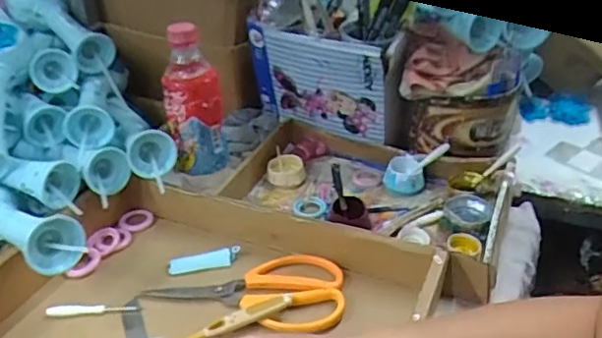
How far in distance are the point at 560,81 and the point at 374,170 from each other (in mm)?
419

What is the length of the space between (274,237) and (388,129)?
0.240 meters

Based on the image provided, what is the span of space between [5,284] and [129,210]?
16.4 centimetres

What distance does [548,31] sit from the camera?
0.630 meters

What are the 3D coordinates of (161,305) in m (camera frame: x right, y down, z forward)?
(-0.130, 0.127, 0.523)

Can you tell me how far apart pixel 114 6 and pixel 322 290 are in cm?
48.6

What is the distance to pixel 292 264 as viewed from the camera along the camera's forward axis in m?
0.556

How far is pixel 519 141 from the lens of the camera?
2.565 feet

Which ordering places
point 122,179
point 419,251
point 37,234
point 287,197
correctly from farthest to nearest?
point 287,197 > point 122,179 > point 419,251 > point 37,234

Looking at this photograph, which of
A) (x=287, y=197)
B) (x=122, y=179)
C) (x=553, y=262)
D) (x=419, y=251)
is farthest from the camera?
(x=553, y=262)

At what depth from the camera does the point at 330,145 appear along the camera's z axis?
28.62 inches

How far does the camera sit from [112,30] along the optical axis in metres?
0.767

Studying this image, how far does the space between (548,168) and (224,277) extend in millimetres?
430

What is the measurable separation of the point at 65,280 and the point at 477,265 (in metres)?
0.393

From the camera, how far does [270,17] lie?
26.04 inches

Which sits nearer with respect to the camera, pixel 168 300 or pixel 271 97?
pixel 168 300

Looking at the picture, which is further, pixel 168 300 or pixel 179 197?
pixel 179 197

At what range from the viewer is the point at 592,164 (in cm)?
72.7

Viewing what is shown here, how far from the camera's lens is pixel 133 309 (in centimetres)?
51.5

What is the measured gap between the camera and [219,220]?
594 mm

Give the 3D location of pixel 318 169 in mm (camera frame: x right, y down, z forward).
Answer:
(22, 1, 708)

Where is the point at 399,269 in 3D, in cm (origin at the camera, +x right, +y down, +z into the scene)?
(9.3, 9.5, 52.8)

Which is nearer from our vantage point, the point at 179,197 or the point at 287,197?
the point at 179,197
